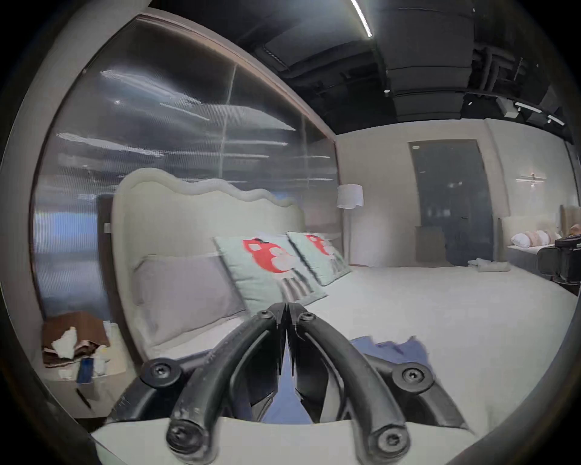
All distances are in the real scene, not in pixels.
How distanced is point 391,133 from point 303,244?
2.912 meters

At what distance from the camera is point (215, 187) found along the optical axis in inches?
38.12

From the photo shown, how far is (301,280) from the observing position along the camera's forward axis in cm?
69.7

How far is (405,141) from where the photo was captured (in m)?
2.324

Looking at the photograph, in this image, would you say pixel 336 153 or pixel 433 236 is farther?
pixel 336 153

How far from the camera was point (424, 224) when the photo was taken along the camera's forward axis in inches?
87.98

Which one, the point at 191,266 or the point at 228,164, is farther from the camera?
the point at 228,164

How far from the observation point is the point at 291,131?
6.032ft

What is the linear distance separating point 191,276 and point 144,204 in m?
0.434

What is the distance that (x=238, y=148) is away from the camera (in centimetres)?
116.8

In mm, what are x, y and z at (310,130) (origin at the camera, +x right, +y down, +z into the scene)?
(284, -1503, 2266)

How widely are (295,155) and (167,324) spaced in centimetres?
192.3

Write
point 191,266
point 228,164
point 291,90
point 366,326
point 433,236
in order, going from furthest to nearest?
1. point 291,90
2. point 433,236
3. point 228,164
4. point 191,266
5. point 366,326

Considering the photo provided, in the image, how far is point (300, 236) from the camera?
1.119m

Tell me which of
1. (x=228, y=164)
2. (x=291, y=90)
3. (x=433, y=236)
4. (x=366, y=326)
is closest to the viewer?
(x=366, y=326)

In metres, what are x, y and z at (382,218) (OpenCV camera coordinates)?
(1.529, -0.229, 2.618)

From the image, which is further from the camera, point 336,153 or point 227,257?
point 336,153

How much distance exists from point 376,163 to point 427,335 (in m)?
3.005

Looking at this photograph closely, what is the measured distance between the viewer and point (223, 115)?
104.3 cm

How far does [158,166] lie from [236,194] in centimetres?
53.5

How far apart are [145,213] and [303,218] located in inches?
54.93

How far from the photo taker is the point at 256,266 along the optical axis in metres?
0.634

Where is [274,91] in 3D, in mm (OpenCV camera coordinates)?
(-200, -1659, 1590)
